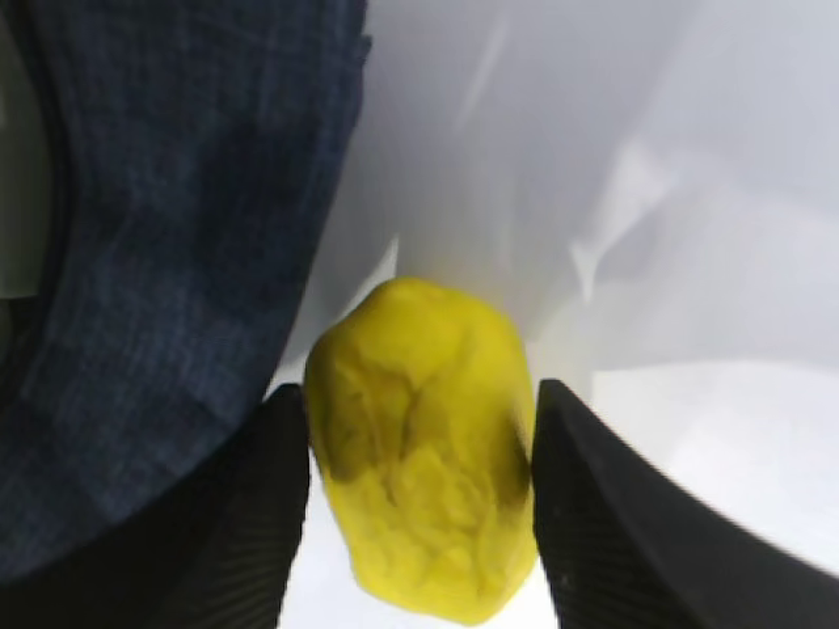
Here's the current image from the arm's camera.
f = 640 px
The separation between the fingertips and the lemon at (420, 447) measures 0.6 centimetres.
